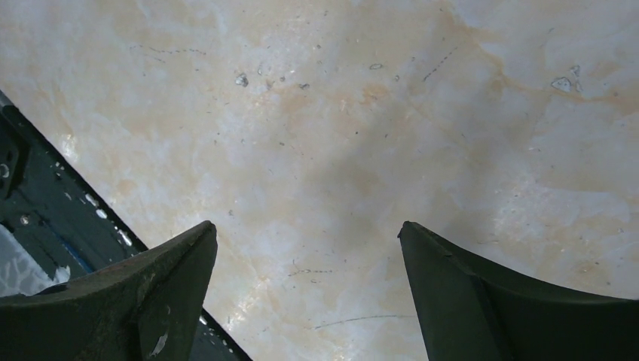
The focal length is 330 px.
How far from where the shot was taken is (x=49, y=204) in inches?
11.91

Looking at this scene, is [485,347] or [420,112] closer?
[485,347]

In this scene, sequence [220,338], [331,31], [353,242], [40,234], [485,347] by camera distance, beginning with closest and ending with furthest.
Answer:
[485,347], [331,31], [353,242], [220,338], [40,234]

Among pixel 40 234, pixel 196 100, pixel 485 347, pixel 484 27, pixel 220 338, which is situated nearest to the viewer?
pixel 485 347

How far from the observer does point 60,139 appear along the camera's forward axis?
28.3cm

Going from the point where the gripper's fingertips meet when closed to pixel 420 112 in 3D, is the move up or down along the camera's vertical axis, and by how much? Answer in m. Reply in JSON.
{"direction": "up", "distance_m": 0.057}

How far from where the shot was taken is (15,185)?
1.019 ft

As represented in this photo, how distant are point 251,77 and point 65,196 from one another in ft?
0.734

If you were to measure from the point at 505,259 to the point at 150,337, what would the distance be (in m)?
0.163

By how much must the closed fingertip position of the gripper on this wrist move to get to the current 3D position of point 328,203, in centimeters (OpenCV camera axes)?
(0.9, -0.8, 5.0)

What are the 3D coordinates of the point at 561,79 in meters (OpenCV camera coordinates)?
(0.108, -0.046, 0.144)

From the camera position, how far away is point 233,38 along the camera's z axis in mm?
201

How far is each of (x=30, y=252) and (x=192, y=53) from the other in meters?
0.279

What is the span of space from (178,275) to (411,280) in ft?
0.295

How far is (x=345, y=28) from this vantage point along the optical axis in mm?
174

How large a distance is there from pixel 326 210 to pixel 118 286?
136 mm

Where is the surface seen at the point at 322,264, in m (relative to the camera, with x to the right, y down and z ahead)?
(0.001, 0.053, 0.210)

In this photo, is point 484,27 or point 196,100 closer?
point 484,27

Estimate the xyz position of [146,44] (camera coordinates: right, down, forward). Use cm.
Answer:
(-12.2, -9.7, 22.7)

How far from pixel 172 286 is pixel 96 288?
2.9 centimetres

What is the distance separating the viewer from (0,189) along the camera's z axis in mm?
311

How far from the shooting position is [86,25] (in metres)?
0.244

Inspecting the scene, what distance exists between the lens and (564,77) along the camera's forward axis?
14.3cm

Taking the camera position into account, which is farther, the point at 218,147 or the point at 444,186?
the point at 218,147

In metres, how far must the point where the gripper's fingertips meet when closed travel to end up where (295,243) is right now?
0.069

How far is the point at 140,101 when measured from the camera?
23.9cm

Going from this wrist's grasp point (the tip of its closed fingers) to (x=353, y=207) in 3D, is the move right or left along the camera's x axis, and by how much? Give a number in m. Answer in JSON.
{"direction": "right", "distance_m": 0.024}
